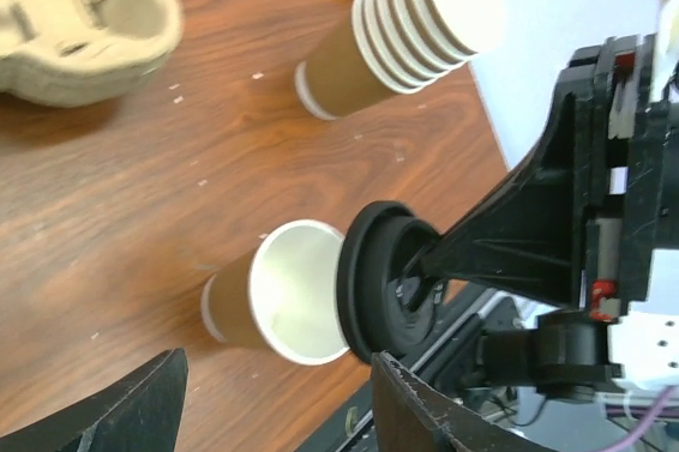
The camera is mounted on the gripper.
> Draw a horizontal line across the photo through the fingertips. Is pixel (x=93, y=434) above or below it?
below
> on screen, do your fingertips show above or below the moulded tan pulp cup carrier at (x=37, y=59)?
below
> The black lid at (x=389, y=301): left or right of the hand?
right
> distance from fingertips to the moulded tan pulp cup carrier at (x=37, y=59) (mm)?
194
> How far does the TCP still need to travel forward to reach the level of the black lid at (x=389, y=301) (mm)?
62
